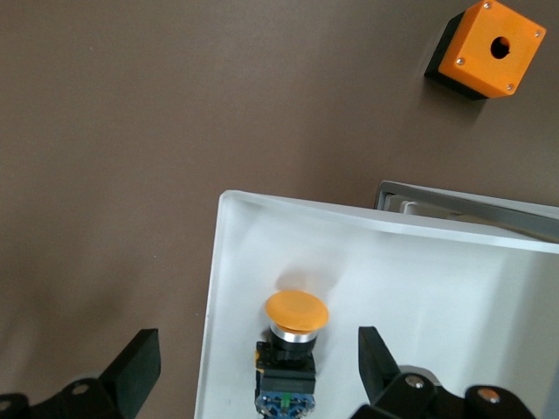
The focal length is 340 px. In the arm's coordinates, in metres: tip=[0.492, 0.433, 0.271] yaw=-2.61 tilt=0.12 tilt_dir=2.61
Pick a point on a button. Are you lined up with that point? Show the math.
Button: pixel (295, 325)
Going straight down, the gripper lands at: (258, 289)
Error right in the picture ≈ 0.021 m
Error up in the picture ≈ -0.012 m
Picture right, in the arm's axes = (cos(yaw), sin(yaw)) = (cos(-2.61), sin(-2.61)) = (-0.862, -0.507)
Picture up, in the arm's axes = (-sin(yaw), cos(yaw)) = (0.507, -0.862)
Move = error right · picture right + error up · picture up = 0.021 · (-0.862, -0.507) + (-0.012) · (0.507, -0.862) = (-0.024, 0.000) m
Goal = tip + move = (0.492, 0.433) + (-0.024, 0.000) = (0.468, 0.433) m
Length of the move = √((-0.024)² + 0.000²) = 0.024 m
Lined up (within 0.02 m)? 0.024 ≥ 0.02, so no
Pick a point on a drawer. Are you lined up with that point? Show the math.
Drawer: pixel (393, 288)
Going straight down, the gripper lands at: (258, 289)
Error right in the picture ≈ 0.088 m
Error up in the picture ≈ -0.004 m
Picture right, in the arm's axes = (cos(yaw), sin(yaw)) = (cos(-2.61), sin(-2.61)) = (-0.862, -0.507)
Picture up, in the arm's axes = (-sin(yaw), cos(yaw)) = (0.507, -0.862)
Move = error right · picture right + error up · picture up = 0.088 · (-0.862, -0.507) + (-0.004) · (0.507, -0.862) = (-0.078, -0.041) m
Goal = tip + move = (0.492, 0.433) + (-0.078, -0.041) = (0.414, 0.392) m
Length of the move = √((-0.078)² + (-0.041)²) = 0.088 m
Lined up (within 0.02 m)? 0.088 ≥ 0.02, so no
